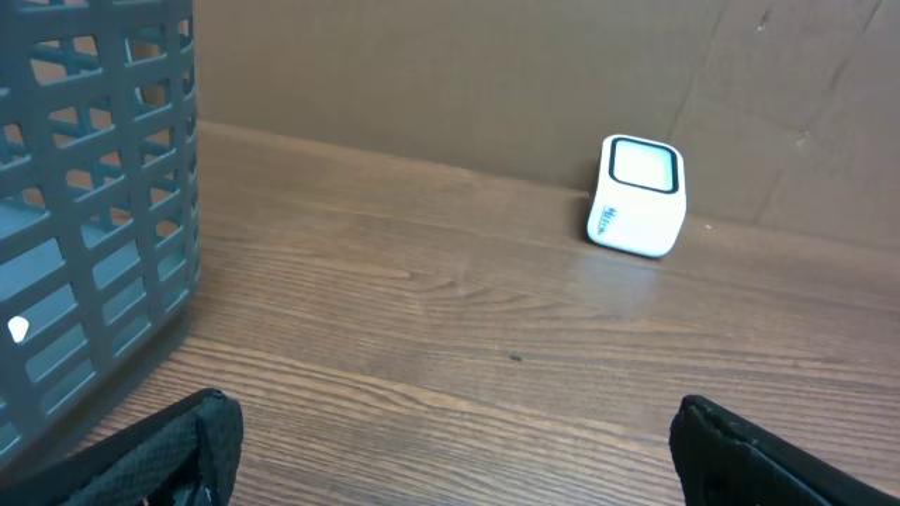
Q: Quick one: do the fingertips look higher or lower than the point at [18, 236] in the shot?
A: lower
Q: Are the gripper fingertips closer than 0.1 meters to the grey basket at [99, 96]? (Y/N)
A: N
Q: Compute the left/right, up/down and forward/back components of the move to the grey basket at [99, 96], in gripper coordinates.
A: left: 0.136 meters, up: 0.050 meters, forward: 0.112 meters
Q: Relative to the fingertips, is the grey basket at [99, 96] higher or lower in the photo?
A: higher
